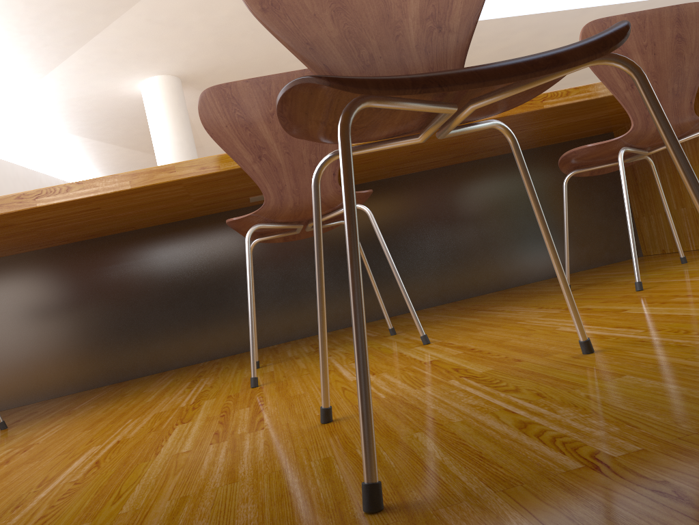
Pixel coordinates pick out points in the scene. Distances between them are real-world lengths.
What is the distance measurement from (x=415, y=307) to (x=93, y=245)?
1280 millimetres

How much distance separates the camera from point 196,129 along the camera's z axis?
27.1ft

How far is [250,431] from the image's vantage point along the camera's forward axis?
92 centimetres

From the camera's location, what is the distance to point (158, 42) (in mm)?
5645

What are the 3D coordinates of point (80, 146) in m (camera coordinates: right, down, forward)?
(-3.50, -1.50, 7.86)

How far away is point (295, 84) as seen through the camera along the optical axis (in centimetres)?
60

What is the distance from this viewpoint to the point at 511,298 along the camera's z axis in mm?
2081

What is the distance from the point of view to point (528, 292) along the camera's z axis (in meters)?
2.17

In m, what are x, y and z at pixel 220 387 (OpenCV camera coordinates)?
(-0.32, 0.31, 1.50)

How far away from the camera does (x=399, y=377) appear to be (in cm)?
108

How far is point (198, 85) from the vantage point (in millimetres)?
6763

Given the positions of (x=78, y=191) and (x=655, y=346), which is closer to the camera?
(x=655, y=346)

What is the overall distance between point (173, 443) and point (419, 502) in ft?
1.87

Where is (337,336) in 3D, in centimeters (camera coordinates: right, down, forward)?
(-4, 26, 214)

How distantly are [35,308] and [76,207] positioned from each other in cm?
77

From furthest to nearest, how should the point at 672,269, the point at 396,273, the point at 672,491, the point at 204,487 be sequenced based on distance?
the point at 672,269 > the point at 396,273 > the point at 204,487 > the point at 672,491

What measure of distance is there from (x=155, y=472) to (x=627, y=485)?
1.93ft

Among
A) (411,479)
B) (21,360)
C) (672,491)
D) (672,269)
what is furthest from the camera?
(21,360)

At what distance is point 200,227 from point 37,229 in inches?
24.3

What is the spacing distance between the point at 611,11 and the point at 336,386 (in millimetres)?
7200

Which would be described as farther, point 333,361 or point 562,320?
point 333,361

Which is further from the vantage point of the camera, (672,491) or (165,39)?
(165,39)

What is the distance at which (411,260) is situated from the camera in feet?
8.15
